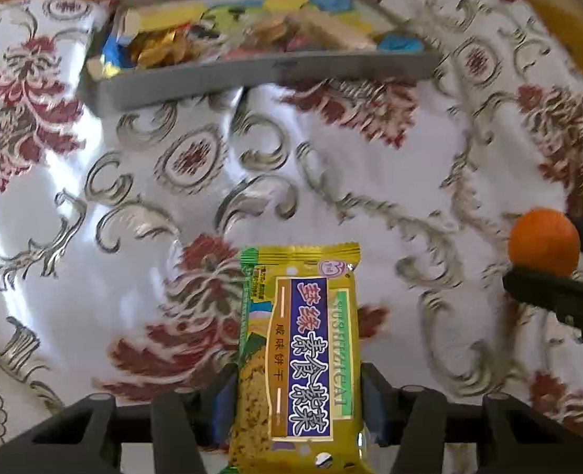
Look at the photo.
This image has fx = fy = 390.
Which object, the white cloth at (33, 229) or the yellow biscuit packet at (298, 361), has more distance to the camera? It's the white cloth.
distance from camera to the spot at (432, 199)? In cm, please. 32.9 cm.
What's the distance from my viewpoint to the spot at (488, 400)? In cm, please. 8.7 cm.
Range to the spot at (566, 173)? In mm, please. About 307 mm from the camera.
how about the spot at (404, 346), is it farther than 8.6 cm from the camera Yes
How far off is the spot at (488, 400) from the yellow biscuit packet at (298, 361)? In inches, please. The distance is about 3.0 in.
